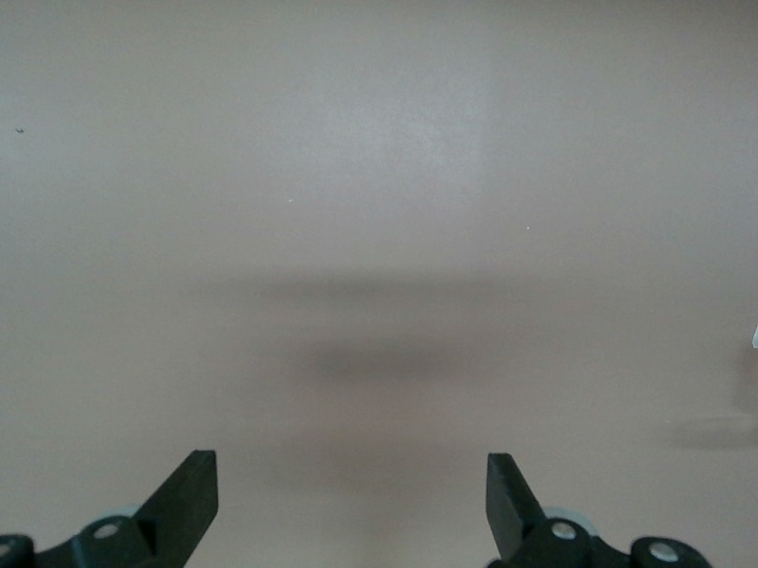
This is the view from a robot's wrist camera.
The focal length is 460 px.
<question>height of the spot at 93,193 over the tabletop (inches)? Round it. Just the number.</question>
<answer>0</answer>
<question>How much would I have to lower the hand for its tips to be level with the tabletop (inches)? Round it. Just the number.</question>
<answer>15</answer>
